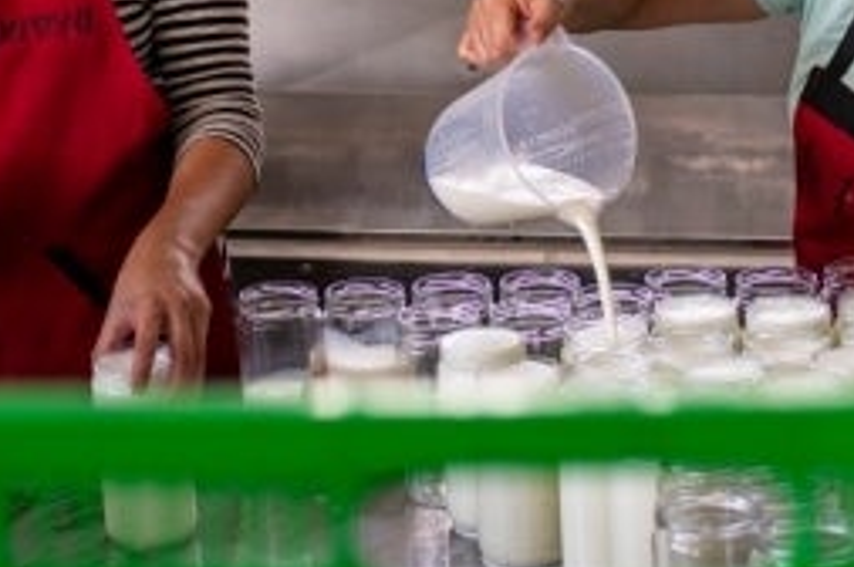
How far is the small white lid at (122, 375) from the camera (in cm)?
168.9
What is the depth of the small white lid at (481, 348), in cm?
161.3
